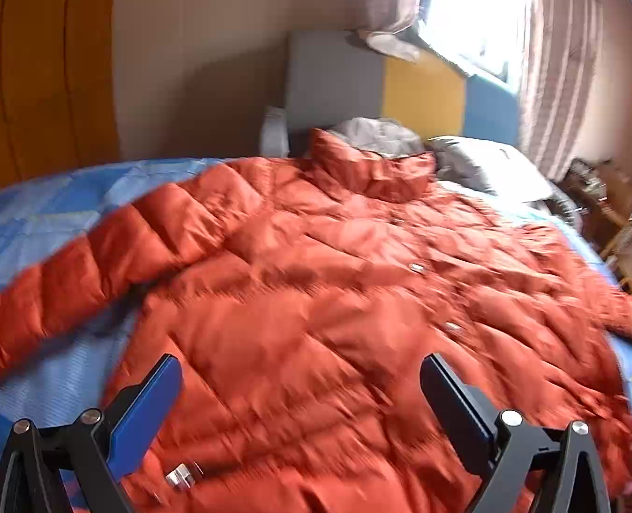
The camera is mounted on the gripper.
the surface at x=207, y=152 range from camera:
1.355 meters
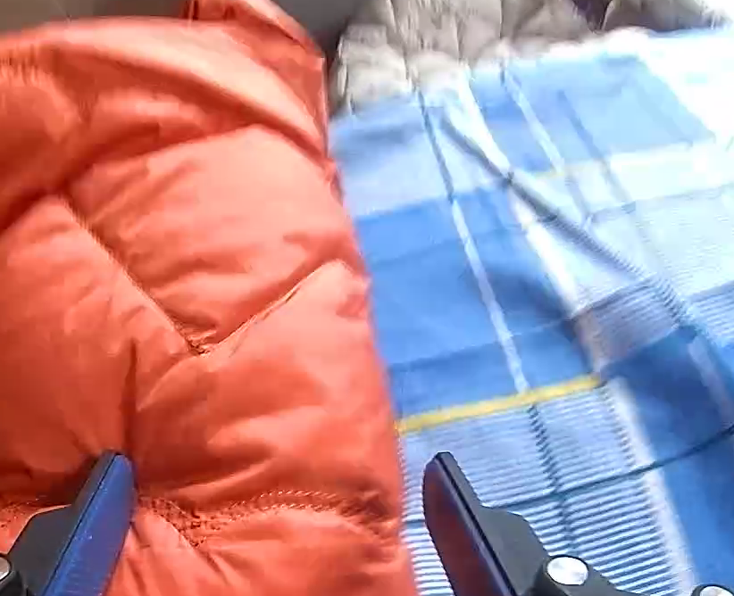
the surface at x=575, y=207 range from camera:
0.305 meters
